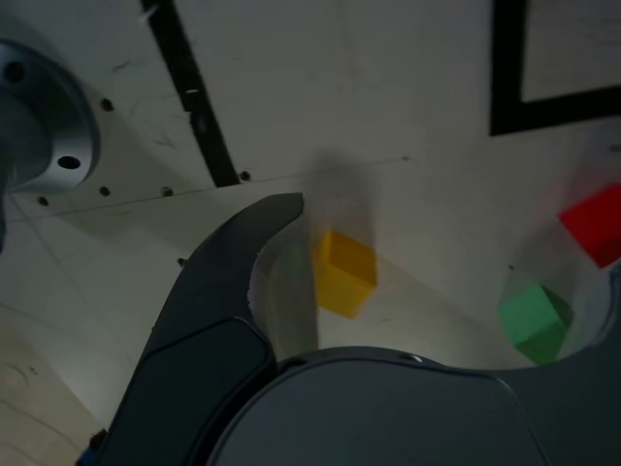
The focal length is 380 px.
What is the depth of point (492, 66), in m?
0.21
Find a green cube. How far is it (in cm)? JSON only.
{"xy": [534, 320], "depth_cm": 27.8}
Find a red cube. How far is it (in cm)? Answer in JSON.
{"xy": [594, 223], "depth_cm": 23.9}
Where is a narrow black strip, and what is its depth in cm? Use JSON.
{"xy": [189, 92], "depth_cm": 24.4}
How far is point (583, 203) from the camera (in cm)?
25.4
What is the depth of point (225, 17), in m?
0.22
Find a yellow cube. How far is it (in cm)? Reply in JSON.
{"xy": [345, 272], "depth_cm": 25.6}
